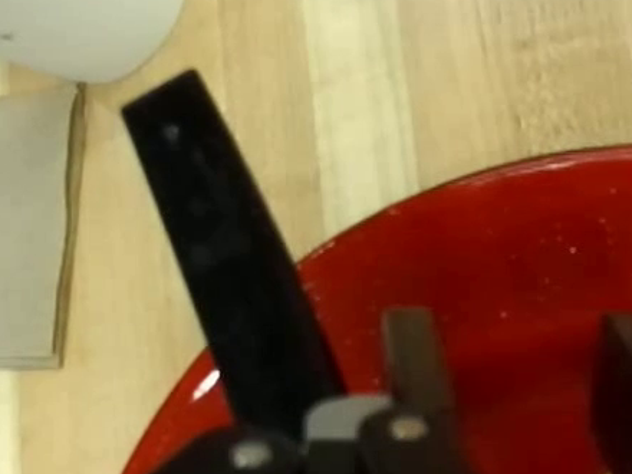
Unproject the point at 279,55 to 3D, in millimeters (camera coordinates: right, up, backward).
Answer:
(-10, 48, -278)

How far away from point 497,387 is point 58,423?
0.136 meters

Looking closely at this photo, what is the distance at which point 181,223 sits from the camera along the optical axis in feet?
0.594

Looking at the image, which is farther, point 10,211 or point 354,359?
point 10,211

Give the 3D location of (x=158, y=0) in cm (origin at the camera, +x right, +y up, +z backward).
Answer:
(-4.3, 6.4, -28.9)

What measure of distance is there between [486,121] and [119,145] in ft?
0.366

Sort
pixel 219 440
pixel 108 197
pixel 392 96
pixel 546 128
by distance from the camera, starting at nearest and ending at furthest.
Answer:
pixel 219 440 < pixel 546 128 < pixel 392 96 < pixel 108 197

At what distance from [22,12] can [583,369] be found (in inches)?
6.23

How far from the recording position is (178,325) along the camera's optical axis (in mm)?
278

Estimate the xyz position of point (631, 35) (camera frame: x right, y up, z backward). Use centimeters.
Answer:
(6.9, 4.4, -22.9)

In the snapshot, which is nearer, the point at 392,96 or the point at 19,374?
the point at 392,96

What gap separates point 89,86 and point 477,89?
0.123 meters

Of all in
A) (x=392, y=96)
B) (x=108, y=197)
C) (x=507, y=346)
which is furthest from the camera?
(x=108, y=197)

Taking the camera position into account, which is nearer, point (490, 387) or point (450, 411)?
point (450, 411)

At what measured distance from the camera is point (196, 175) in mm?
184

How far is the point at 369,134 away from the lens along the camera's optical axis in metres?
0.259

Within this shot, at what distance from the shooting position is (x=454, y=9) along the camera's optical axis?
0.831 feet

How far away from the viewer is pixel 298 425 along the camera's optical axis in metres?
0.162

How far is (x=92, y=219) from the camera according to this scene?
30.2cm

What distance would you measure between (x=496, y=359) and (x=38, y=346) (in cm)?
14.5

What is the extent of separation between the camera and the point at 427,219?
0.708 ft

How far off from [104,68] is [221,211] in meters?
0.132

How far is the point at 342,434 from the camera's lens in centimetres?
13.8
